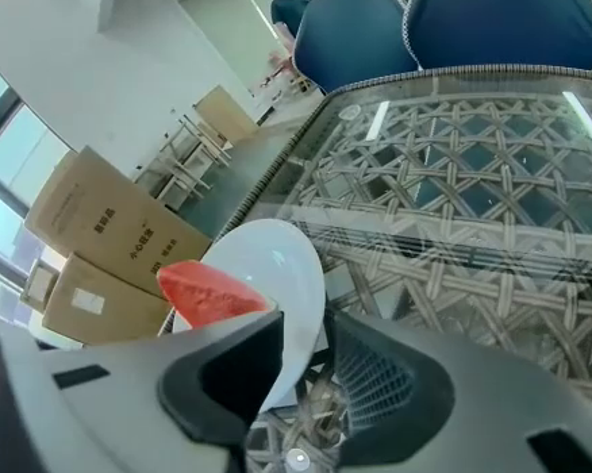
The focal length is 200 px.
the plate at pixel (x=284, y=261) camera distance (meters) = 0.145
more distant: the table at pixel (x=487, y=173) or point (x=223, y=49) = point (x=223, y=49)
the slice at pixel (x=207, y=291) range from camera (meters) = 0.118
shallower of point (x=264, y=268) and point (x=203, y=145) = point (x=264, y=268)
